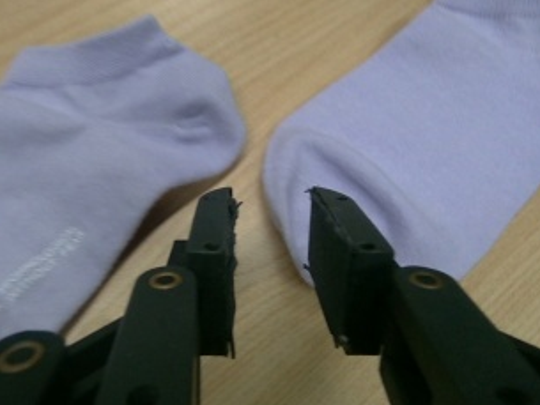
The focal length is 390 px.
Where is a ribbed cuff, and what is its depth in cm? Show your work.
Pixel: (84, 61)
Endpoints: (4, 80), (167, 36)
Apparent span = √((167 - 4)² + (80 - 36)²) = 169 px
Actual span ≈ 6.5 cm
Depth = focal length · actual span / apparent span = 390 · 6.5 / 169 = 15.0 cm
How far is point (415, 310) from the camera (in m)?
0.062
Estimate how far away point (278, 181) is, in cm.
13.5
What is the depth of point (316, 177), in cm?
14.0
